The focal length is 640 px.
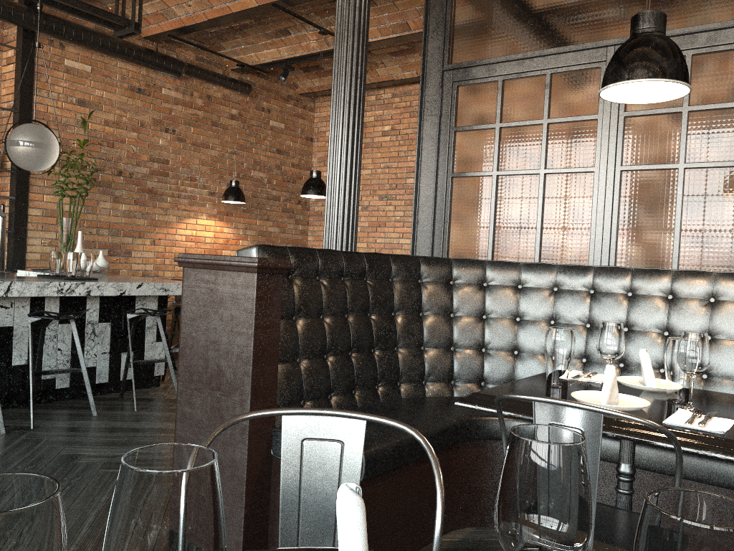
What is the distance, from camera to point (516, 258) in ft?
12.9

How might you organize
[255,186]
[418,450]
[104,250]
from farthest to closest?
[255,186] → [104,250] → [418,450]

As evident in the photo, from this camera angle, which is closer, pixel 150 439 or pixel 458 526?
pixel 458 526

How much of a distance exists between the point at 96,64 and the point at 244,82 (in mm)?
1865

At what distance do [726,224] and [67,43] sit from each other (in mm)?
6089

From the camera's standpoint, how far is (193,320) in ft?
8.36

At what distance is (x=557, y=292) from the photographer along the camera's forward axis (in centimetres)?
330

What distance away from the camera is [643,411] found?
1914 mm

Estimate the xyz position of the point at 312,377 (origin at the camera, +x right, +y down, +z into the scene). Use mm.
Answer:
(-230, 426, 2669)

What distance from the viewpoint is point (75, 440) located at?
12.4 ft

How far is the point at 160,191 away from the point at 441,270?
193 inches

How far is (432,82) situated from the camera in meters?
4.31

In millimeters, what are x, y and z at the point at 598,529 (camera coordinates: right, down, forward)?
(639, 700, 1752)

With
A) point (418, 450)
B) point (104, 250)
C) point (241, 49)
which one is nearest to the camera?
point (418, 450)

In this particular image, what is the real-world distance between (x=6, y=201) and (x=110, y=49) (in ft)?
6.00

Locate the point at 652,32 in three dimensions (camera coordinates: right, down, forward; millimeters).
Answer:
(935, -794, 2081)

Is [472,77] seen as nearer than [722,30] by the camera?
No

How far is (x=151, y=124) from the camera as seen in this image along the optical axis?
7.16 metres

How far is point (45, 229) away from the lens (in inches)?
247

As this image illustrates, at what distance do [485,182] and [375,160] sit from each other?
476 centimetres

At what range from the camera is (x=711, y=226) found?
331 centimetres

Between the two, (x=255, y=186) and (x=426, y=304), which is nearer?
(x=426, y=304)

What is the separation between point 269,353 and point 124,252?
5139 mm
